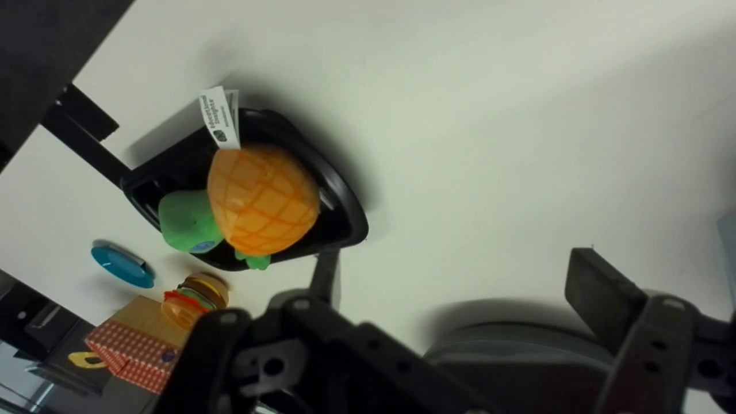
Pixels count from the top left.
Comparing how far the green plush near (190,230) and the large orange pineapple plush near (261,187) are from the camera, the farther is the green plush.
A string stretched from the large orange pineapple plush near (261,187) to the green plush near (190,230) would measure 134 mm.
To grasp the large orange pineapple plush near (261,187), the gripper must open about 76 mm.
